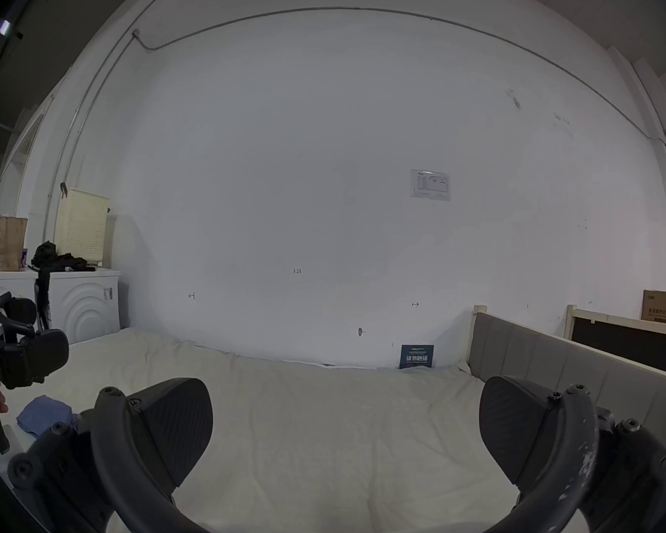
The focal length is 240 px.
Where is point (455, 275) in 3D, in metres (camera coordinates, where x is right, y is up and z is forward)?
(0.634, -0.051, 1.136)

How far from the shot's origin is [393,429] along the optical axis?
595mm

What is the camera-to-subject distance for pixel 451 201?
114.4 centimetres

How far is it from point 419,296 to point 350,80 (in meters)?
1.342

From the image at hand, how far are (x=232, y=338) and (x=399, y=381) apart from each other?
89.3cm

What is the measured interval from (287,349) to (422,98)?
164.9 centimetres

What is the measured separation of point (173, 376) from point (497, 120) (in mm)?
2208

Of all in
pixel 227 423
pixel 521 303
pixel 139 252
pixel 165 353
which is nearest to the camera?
pixel 227 423

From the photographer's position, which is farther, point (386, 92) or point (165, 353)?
point (386, 92)

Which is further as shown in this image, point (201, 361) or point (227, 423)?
point (201, 361)

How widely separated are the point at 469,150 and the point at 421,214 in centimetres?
52.3

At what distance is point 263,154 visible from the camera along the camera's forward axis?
122.0 cm

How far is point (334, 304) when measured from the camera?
1179mm

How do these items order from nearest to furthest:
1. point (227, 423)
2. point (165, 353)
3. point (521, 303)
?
1. point (227, 423)
2. point (165, 353)
3. point (521, 303)

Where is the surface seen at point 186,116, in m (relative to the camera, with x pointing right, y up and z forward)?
(-1.062, 1.046, 1.278)

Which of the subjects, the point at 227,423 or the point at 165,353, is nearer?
the point at 227,423

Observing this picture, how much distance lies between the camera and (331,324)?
117.8 centimetres

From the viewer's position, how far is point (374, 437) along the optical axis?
558mm

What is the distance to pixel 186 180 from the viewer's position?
1.261 meters

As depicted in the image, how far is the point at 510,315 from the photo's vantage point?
110.0 centimetres

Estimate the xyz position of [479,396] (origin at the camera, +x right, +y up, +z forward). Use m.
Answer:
(0.543, -0.499, 0.707)

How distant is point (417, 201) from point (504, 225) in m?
0.547

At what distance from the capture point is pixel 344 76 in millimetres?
1186
